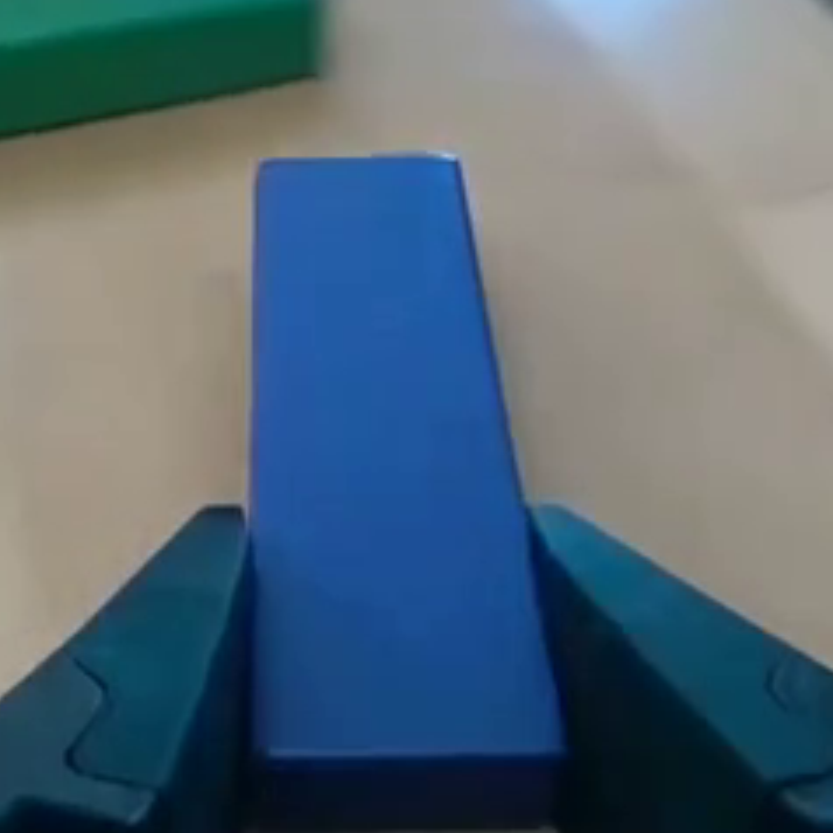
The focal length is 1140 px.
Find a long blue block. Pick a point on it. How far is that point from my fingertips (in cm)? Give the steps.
Where the fingertips would meet: at (373, 578), depth ≈ 11.0 cm
Long blue block: at (404, 684), depth ≈ 8.6 cm
Ahead = object depth - fingertip depth = 8.6 - 11.0 = -2.4 cm
Right of the fingertips ≈ 0.0 cm
Down from the fingertips ≈ 0.4 cm
Total distance = sqrt(ahead^2 + right^2 + down^2) = sqrt((-2.4)^2 + 0.0^2 + 0.4^2) = 2.4 cm
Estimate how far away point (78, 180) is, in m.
0.136
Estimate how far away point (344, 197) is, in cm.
12.3
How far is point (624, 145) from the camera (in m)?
0.138
